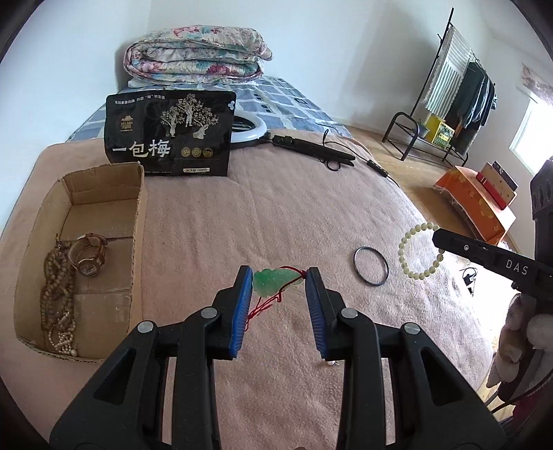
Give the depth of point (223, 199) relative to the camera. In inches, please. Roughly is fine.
13 in
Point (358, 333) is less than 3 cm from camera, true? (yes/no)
No
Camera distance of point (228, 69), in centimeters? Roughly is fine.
86 cm
